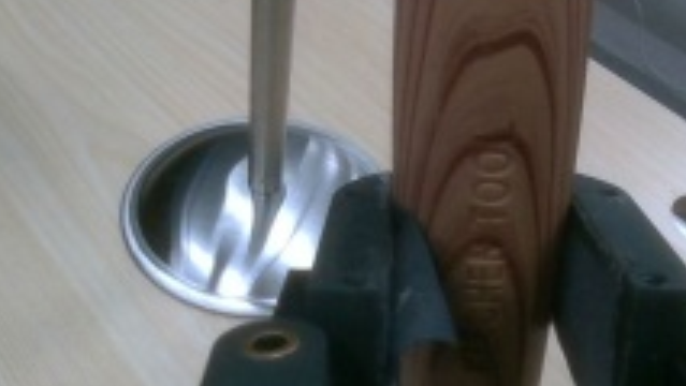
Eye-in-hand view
I'm checking: the handle @ column 494, row 120 further than 43 mm from the camera? Reply YES or NO.
Answer:
YES.
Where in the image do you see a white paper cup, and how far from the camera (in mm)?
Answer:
I don't see a white paper cup.
